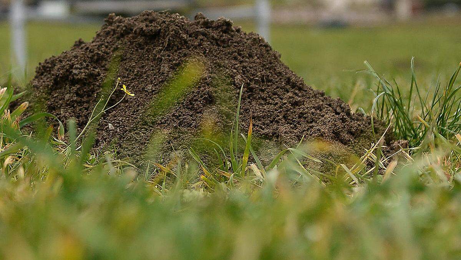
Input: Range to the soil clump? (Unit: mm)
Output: 817
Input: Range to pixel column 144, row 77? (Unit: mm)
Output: 854
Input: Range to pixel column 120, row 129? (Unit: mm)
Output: 814
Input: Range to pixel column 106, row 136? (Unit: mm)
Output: 810
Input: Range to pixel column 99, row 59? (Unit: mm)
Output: 888
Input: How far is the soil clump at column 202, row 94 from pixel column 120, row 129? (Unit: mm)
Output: 89
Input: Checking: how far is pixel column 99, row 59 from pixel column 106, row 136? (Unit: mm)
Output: 117
